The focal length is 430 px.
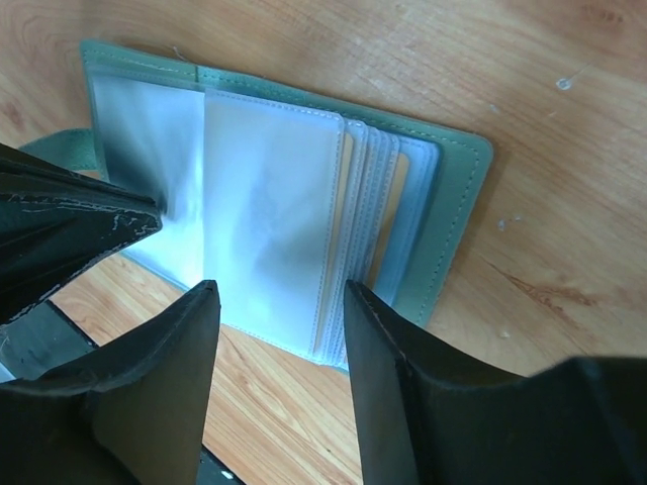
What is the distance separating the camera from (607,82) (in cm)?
11.0

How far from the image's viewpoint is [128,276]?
22.5 centimetres

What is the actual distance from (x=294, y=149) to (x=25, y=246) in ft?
0.340

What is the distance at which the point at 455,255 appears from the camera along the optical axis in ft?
0.468

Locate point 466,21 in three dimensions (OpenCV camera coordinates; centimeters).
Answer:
(3.7, -5.8, 11.7)

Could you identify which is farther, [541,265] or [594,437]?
[541,265]

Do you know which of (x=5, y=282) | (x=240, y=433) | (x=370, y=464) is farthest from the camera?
(x=240, y=433)

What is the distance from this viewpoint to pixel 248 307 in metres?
0.173

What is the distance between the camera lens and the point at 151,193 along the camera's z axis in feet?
0.587

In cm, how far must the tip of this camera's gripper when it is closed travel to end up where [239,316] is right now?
3.6

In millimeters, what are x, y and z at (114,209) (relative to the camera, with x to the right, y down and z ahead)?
(-82, -13, 162)

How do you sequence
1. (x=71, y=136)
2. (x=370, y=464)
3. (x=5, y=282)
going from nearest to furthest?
(x=370, y=464) → (x=5, y=282) → (x=71, y=136)

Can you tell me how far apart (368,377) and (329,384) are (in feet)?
0.297

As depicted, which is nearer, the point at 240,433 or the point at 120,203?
the point at 120,203

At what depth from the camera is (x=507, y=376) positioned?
75mm

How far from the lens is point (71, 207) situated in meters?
0.149

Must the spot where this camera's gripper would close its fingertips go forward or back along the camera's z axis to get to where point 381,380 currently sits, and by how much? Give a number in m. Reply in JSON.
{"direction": "back", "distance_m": 0.057}

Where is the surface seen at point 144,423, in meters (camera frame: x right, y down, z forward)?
(-0.029, 0.029, 0.068)

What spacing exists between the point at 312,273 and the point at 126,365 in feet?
0.283

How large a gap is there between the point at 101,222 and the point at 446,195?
127mm

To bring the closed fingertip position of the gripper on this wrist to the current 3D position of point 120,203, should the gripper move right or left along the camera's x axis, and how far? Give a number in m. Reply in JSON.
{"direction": "left", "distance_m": 0.059}

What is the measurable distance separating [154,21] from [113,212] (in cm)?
7.4

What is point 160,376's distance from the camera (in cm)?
7.6

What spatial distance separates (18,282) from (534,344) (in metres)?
0.185

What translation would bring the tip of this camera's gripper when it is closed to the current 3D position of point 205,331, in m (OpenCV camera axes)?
(-0.012, 0.008, -0.028)

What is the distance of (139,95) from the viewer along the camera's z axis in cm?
15.9
